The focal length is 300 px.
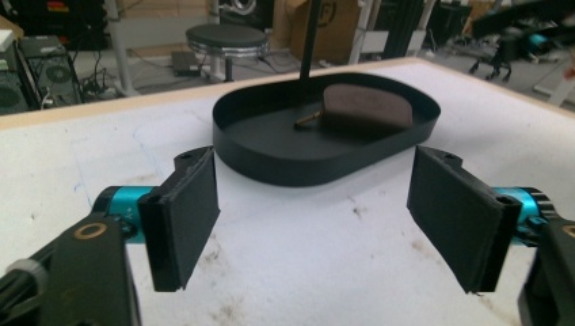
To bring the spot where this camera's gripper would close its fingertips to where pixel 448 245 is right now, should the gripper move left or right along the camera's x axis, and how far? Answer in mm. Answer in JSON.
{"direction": "right", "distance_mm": 37}

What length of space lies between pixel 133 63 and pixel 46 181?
222.4cm

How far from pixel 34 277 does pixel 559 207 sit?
0.383 meters

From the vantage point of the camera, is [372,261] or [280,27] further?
[280,27]

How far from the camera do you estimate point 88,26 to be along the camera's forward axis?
204.2cm

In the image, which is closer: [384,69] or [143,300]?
[143,300]

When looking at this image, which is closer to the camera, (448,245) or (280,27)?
(448,245)

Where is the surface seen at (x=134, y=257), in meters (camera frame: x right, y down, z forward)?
(-0.097, 0.060, 0.185)

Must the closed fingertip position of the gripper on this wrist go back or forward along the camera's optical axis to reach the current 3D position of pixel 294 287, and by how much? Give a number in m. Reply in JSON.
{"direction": "forward", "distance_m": 0.068}

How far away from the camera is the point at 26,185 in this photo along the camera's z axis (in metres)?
0.223

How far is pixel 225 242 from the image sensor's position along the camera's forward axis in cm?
20.2

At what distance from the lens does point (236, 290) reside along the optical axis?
0.576 ft

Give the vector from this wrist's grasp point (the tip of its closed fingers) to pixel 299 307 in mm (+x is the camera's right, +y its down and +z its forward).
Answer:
(-3, 77, 58)

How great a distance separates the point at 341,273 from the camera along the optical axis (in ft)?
0.633

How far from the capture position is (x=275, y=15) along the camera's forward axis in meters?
2.638

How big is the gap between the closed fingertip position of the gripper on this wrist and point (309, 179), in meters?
0.142

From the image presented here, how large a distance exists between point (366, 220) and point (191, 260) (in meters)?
0.177

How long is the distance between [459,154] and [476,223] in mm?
306

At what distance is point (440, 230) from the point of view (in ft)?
0.294

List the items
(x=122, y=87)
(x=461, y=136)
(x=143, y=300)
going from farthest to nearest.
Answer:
(x=122, y=87), (x=461, y=136), (x=143, y=300)

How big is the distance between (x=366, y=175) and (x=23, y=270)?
0.847ft

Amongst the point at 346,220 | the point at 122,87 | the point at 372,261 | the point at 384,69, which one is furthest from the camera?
the point at 122,87

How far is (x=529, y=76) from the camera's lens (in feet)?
10.320

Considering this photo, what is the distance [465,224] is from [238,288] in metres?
0.139

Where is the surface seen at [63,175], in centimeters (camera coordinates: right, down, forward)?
(-18.1, 1.0, 23.5)

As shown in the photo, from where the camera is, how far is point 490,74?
302.5 centimetres

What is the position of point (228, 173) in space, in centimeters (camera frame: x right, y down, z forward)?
(-5.3, 0.9, 26.3)
